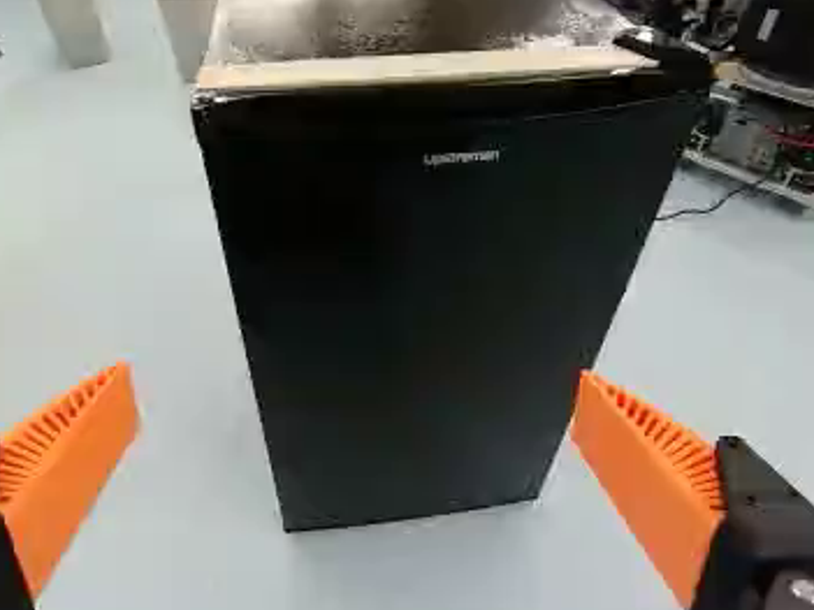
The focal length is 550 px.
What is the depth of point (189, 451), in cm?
107.7
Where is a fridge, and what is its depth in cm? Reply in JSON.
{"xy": [439, 149], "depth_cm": 50.7}
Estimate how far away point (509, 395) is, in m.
0.777
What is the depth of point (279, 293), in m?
0.600
